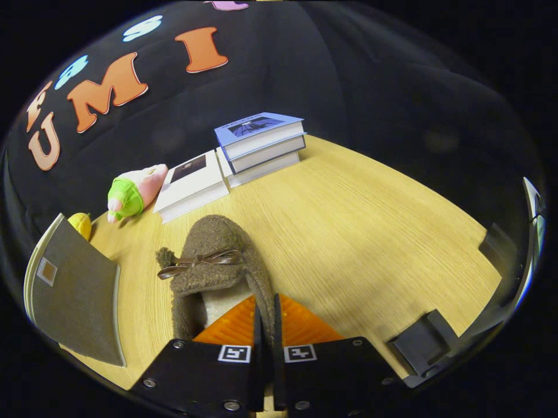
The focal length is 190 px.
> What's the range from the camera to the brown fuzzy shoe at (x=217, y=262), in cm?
14.6 cm.
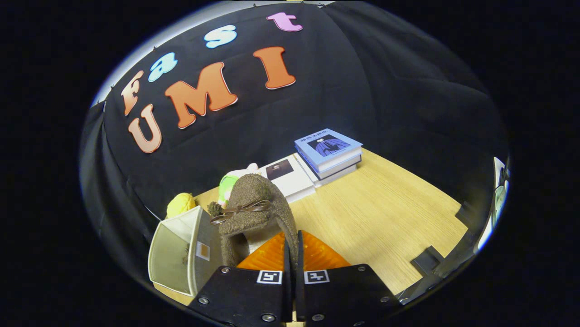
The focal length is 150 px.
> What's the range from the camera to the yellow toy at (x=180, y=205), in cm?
49.7 cm.
